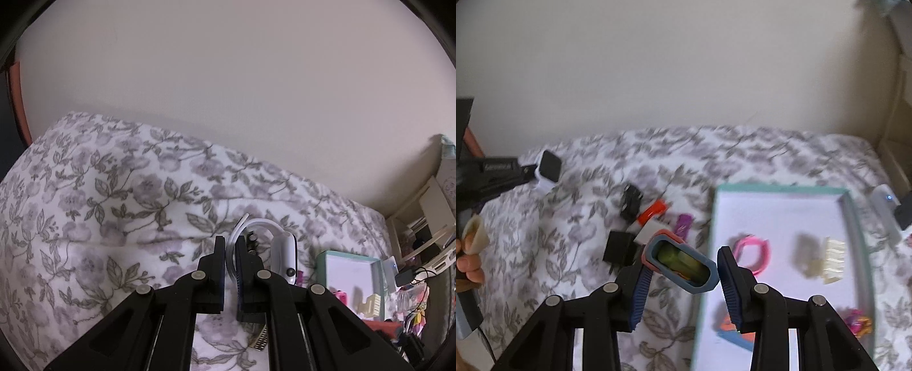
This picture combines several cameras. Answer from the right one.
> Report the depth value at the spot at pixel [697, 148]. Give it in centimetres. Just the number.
42
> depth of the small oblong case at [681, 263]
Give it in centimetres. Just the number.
10
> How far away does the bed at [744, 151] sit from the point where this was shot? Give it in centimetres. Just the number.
39
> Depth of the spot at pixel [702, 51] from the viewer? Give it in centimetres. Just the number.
37
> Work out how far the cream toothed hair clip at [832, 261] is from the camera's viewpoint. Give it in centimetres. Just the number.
17
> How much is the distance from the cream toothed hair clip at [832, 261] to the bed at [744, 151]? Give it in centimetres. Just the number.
27
